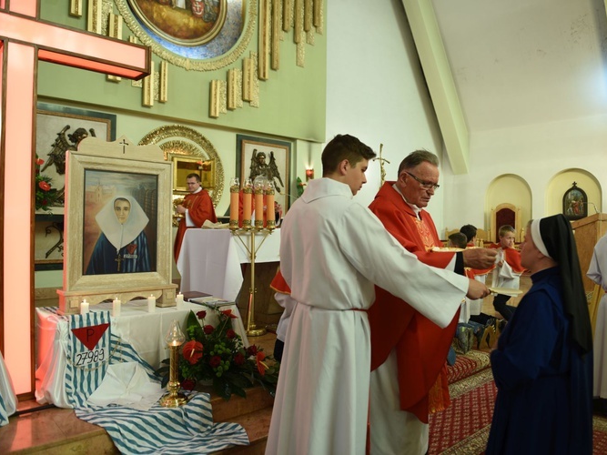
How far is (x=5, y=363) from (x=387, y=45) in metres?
12.8

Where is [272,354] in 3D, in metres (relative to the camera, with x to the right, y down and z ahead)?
(-0.29, 1.17, 4.72)

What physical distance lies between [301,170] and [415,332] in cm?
861

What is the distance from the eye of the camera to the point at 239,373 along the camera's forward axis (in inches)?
141

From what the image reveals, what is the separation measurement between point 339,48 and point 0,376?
1114 cm

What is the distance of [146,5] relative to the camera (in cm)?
859

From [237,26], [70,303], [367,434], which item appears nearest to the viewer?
[367,434]

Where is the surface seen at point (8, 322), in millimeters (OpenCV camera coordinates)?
(-1752, 565, 3044)

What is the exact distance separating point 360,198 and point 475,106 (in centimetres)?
492

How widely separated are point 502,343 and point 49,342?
2.68 metres

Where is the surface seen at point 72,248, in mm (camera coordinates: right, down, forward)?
(-1551, 144, 3435)

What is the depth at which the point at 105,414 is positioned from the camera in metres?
2.99

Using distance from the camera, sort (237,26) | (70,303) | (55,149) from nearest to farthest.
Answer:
(70,303), (55,149), (237,26)

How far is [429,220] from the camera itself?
3.39 metres

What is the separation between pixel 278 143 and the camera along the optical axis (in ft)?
34.6

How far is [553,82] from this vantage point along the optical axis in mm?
12941

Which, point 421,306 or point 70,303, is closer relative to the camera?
point 421,306

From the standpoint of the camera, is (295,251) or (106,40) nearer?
(295,251)

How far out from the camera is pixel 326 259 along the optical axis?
223 cm

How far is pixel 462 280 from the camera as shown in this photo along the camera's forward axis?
89.6 inches

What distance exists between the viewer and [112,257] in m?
3.64

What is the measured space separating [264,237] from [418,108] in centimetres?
1044

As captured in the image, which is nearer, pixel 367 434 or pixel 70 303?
pixel 367 434
